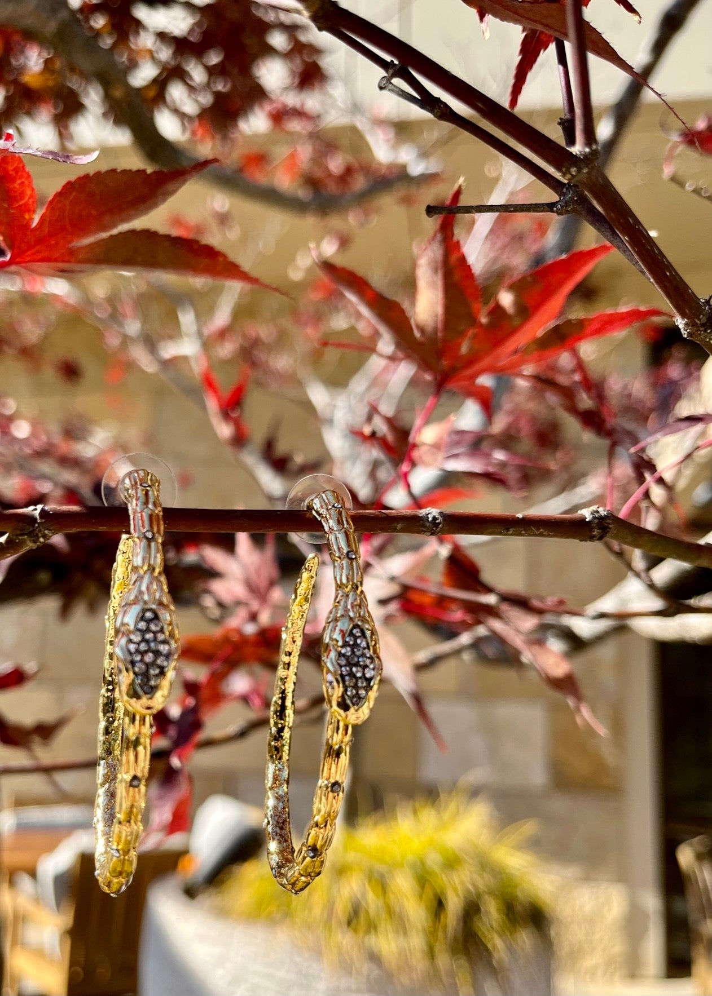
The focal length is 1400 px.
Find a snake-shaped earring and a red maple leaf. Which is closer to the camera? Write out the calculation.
Snake-shaped earring: at (132, 681), depth: about 12.8 cm
Red maple leaf: at (473, 326), depth: about 20.0 cm
Comparison: 12.8 < 20.0
Answer: snake-shaped earring
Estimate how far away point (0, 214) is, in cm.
15.6
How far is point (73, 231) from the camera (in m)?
0.156
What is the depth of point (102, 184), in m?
0.154
